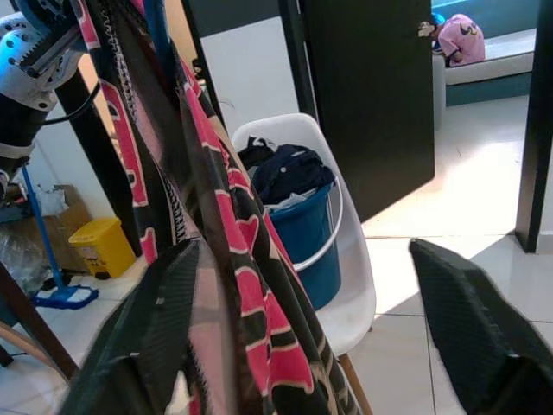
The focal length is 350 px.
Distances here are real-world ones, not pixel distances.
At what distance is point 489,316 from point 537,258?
129.4cm

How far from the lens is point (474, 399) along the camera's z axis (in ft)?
0.255

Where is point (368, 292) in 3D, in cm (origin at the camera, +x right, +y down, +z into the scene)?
(20.2, 20.7, 76.5)

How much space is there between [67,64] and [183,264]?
28.6 centimetres

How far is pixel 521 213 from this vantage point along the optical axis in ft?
3.691

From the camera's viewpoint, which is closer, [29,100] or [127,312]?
[127,312]

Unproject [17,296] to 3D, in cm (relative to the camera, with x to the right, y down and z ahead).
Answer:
(-73.8, 27.8, 98.0)

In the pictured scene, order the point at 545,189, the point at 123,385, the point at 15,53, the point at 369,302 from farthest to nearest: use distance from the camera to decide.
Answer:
1. the point at 545,189
2. the point at 369,302
3. the point at 15,53
4. the point at 123,385

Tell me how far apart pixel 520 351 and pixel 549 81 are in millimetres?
1199

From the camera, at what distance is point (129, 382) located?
0.216 feet

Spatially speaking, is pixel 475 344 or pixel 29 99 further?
pixel 29 99

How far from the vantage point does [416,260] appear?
0.110m

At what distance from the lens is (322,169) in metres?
0.747

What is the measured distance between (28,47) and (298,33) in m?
0.991

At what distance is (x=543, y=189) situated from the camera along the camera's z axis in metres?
1.031

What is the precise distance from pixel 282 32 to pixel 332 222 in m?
0.709

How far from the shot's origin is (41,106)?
30.9cm

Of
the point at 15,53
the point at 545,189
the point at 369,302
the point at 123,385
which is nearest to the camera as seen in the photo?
the point at 123,385

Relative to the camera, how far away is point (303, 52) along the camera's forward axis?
117.9 centimetres

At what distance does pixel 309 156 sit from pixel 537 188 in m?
0.755

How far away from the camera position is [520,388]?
6.7cm

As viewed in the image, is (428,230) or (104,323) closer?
(104,323)

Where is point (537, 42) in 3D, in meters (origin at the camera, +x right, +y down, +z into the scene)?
(0.735, -0.439, 0.984)
